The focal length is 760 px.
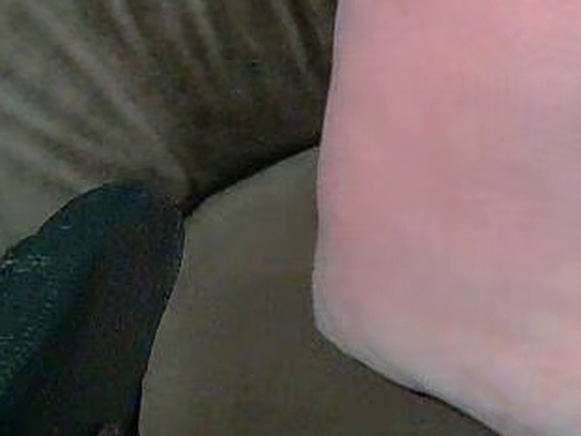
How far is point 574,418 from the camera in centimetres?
39.3

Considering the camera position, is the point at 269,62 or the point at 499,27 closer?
the point at 499,27

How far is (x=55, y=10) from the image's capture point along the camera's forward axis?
0.581m

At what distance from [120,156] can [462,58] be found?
0.353 m

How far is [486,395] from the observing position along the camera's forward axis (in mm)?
427

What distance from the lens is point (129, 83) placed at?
625 mm

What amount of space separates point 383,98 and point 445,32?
54 millimetres

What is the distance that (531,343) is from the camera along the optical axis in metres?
0.396

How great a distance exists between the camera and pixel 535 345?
1.296 feet

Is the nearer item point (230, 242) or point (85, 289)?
point (85, 289)

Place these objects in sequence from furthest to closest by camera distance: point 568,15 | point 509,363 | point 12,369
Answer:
1. point 509,363
2. point 568,15
3. point 12,369

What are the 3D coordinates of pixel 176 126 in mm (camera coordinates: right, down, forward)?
(-97, -80, 663)

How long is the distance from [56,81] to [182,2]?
0.117m

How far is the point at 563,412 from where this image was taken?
396mm

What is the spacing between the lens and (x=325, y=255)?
0.485 meters

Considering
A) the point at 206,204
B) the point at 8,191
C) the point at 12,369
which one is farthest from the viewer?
the point at 206,204

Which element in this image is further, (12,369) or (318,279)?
(318,279)

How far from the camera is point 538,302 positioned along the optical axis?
387 millimetres

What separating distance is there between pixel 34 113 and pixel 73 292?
54.1cm

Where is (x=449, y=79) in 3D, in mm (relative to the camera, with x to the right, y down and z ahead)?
(82, -71, 380)

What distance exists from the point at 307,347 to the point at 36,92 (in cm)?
27.7

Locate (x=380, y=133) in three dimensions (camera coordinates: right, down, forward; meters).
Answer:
(0.051, -0.047, 0.422)

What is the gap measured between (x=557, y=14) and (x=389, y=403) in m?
0.296
